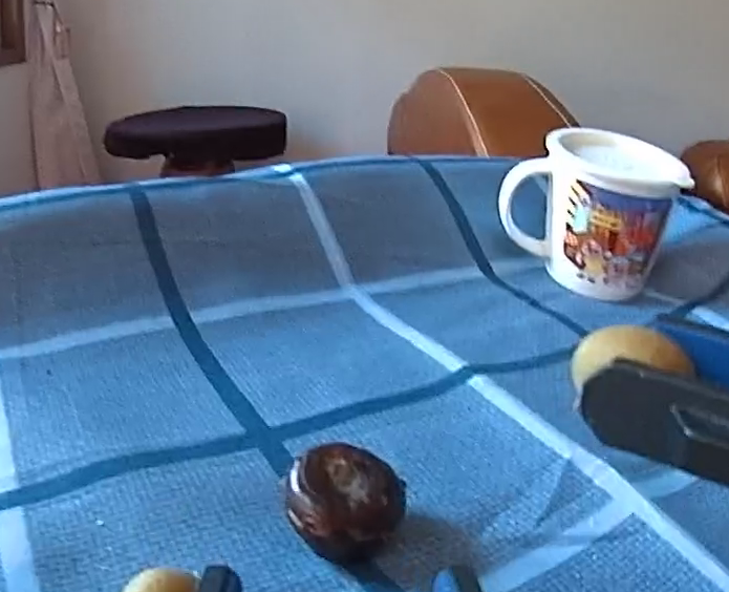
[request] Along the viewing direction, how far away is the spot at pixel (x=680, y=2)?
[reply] The distance from the camera to the spot at pixel (x=680, y=2) is 2218 mm.
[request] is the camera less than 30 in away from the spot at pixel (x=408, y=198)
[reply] yep
